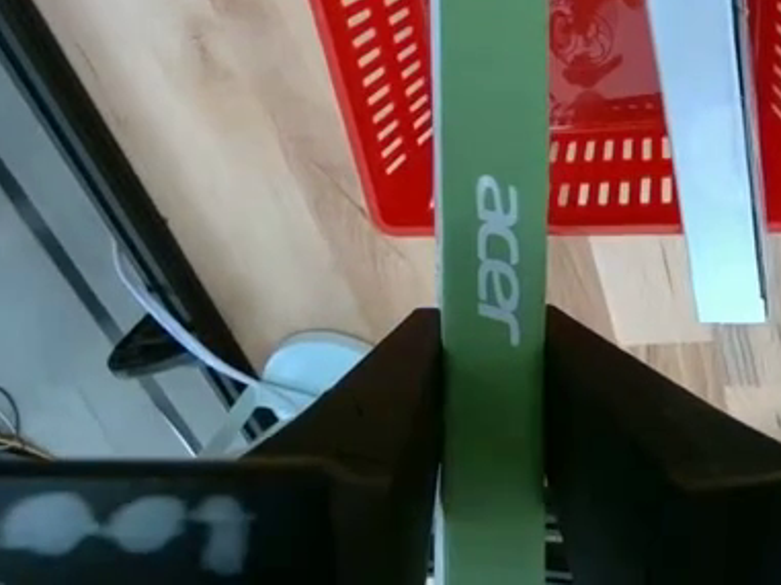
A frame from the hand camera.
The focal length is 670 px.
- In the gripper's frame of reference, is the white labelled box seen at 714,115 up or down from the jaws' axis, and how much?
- Up: 3.1 cm.
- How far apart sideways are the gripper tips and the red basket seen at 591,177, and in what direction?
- Right: 4.8 cm.
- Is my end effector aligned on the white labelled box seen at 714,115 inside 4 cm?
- Nope.
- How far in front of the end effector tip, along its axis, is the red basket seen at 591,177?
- 13.7 cm.
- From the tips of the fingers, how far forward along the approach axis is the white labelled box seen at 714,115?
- 3.2 cm.
